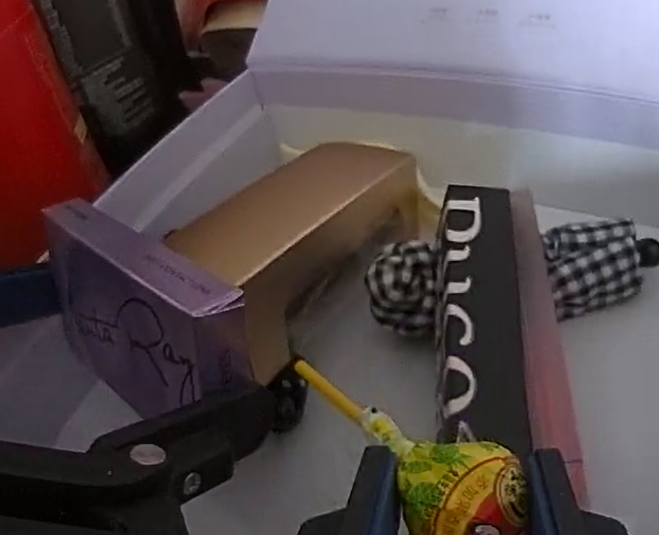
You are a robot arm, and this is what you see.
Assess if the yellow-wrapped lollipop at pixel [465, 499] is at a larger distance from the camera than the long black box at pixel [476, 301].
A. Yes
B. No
B. No
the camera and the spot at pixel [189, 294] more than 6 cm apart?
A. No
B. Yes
B. Yes
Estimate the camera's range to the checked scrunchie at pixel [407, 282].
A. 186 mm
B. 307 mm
A. 186 mm
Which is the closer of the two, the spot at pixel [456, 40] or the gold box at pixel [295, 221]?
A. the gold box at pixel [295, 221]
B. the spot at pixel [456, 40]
A. the gold box at pixel [295, 221]
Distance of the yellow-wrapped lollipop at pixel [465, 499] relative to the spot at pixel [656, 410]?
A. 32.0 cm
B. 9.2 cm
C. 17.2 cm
B. 9.2 cm
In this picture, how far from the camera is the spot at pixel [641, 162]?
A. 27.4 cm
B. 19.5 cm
B. 19.5 cm
